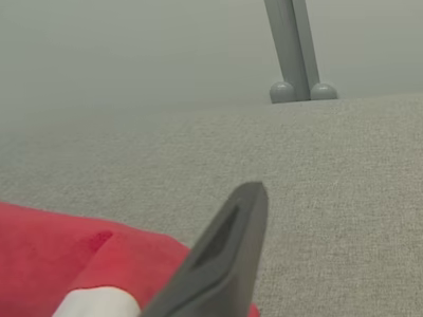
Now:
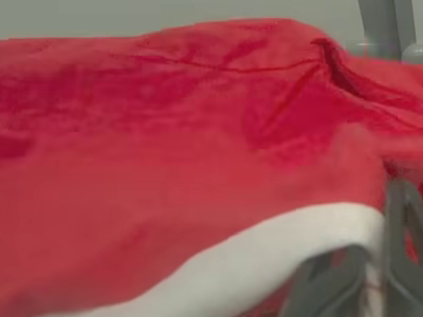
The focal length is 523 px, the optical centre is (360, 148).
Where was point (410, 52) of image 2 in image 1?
[316, 89]
